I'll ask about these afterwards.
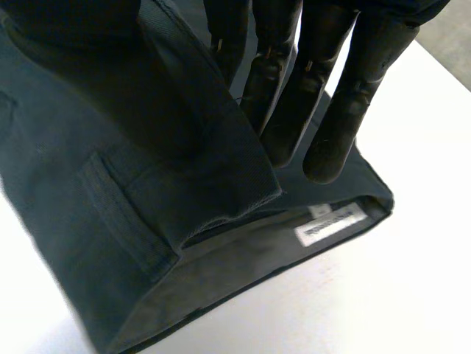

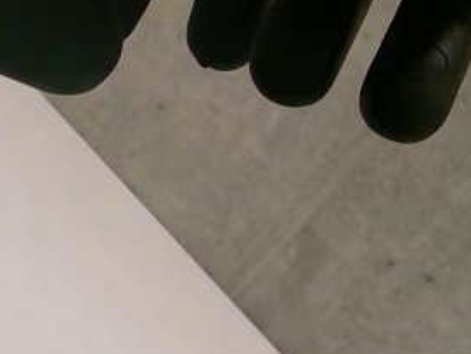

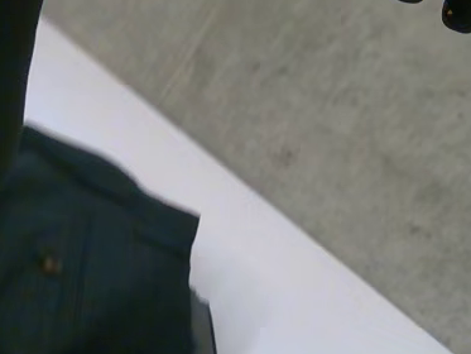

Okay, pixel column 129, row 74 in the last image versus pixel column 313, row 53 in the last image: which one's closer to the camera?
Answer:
Pixel column 313, row 53 in the last image
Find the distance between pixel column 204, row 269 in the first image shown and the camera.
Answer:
0.196 metres
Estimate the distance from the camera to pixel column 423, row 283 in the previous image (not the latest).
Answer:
0.686 metres
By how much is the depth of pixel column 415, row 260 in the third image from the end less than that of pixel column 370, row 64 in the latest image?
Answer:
0.380 metres
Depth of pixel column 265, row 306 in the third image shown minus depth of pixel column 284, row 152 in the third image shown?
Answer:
-0.186 metres
